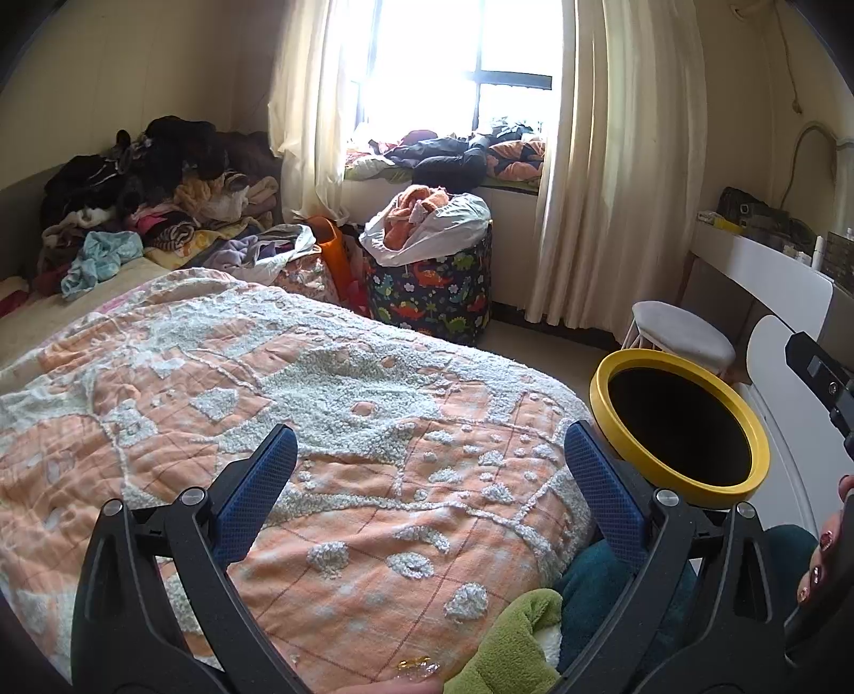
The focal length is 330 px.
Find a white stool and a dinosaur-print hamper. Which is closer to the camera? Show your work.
White stool: pixel (671, 329), depth ~ 66.8 cm
Dinosaur-print hamper: pixel (440, 297), depth ~ 116.4 cm
Compare the depths: 66.8 < 116.4
Closer to the camera: white stool
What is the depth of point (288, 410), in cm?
28.5
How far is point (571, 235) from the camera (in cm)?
112.4
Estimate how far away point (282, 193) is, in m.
1.527
